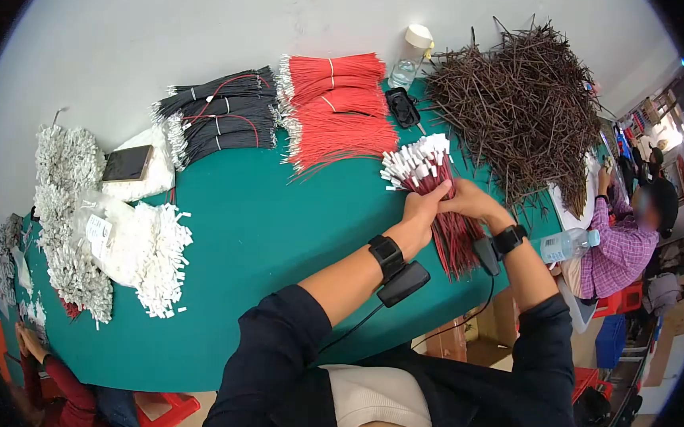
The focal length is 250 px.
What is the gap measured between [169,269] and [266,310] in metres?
0.259

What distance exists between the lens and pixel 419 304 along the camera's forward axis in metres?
0.418

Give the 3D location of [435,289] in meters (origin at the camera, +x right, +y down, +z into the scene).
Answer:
(0.186, 0.150, 0.443)

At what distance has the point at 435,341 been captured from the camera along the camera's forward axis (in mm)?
1007

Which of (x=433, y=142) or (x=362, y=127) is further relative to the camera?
(x=362, y=127)

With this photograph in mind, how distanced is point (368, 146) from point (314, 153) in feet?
0.365

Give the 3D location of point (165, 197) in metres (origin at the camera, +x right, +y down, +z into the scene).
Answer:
(-0.372, -0.036, 0.418)

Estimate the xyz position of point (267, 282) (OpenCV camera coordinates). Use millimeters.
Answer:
(-130, 121, 405)

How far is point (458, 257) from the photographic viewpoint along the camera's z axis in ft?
1.397

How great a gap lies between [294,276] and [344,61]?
1.452ft

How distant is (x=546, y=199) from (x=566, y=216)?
139mm

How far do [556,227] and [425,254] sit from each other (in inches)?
18.71

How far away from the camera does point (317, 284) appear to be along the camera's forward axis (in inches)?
12.81

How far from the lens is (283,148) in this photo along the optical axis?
46.9 cm

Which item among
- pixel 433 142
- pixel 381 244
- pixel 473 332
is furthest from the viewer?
pixel 473 332

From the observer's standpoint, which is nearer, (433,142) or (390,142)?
(433,142)

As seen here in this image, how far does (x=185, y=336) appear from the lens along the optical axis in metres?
0.348

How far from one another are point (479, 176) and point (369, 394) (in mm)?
522

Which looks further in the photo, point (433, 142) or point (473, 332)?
point (473, 332)

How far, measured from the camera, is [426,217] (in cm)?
35.0

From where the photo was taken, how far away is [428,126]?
1.820ft

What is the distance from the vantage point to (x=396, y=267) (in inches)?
12.70

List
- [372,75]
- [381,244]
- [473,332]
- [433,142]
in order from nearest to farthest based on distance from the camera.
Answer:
[381,244]
[433,142]
[372,75]
[473,332]
